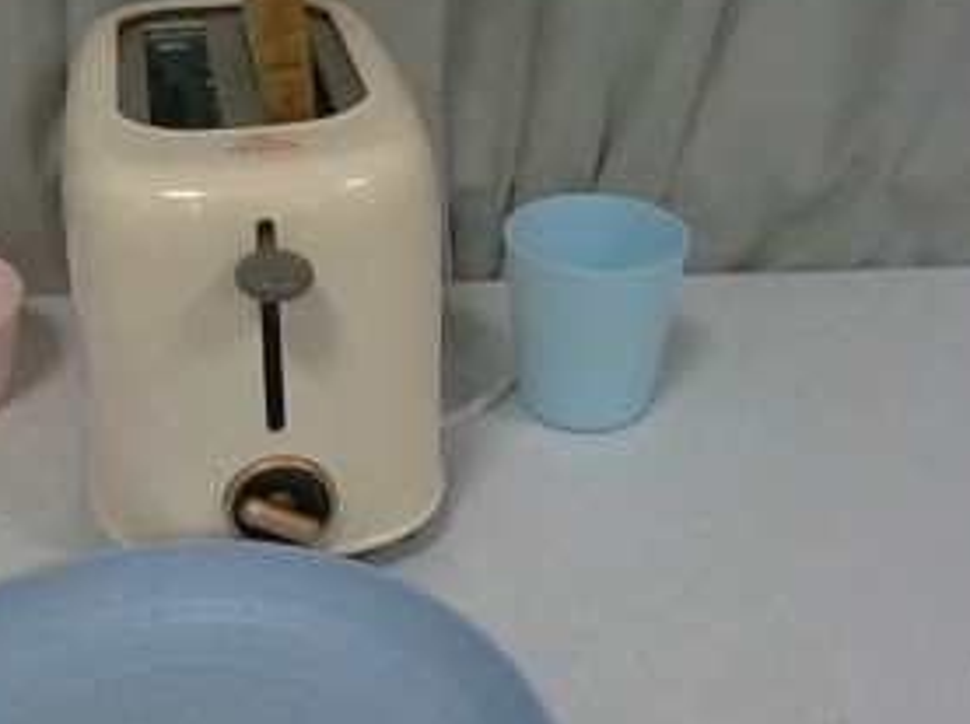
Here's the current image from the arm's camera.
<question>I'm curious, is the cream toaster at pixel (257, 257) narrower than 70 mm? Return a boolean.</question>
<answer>false</answer>
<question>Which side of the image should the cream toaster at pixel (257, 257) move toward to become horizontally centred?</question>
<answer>right</answer>
